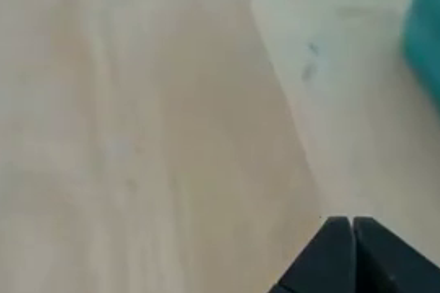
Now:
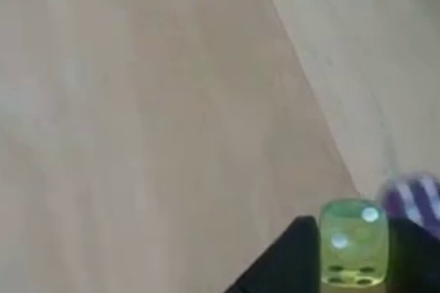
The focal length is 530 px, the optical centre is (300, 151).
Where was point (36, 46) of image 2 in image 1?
[81, 110]
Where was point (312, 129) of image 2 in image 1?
[315, 221]
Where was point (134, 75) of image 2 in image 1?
[166, 150]
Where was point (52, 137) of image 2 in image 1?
[91, 193]
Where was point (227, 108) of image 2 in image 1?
[245, 191]
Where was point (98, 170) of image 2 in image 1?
[130, 227]
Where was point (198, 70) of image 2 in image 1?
[221, 155]
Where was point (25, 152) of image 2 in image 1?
[65, 202]
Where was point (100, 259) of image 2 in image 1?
out of view
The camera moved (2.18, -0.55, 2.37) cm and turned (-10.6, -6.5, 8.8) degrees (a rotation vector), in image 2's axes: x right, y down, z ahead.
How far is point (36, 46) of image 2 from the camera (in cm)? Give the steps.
Same point in image 1: (81, 110)
Lens distortion: small
Without the rotation = (81, 110) rotated by (10.6, 6.5, -8.8) degrees = (133, 42)
Parallax in x = 133 - 36 = 97 px
Pixels from centre = 133 - 300 = -167 px
Depth = (focal length * move right - pixels from centre * move ahead) / parallax = (530 * 2.18 - (-167) * 2.37) / 97 = (1155.4 - (-395.79)) / 97 = 1551.19 / 97 = 16.0 cm
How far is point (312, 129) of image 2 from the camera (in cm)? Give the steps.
Same point in image 1: (315, 221)
Lens distortion: small
Without the rotation = (315, 221) rotated by (10.6, 6.5, -8.8) degrees = (378, 115)
Parallax in x = 378 - 312 = 66 px
Pixels from centre = 378 - 300 = 78 px
Depth = (focal length * move right - pixels from centre * move ahead) / parallax = (530 * 2.18 - 78 * 2.37) / 66 = (1155.4 - 184.86) / 66 = 970.54 / 66 = 14.7 cm
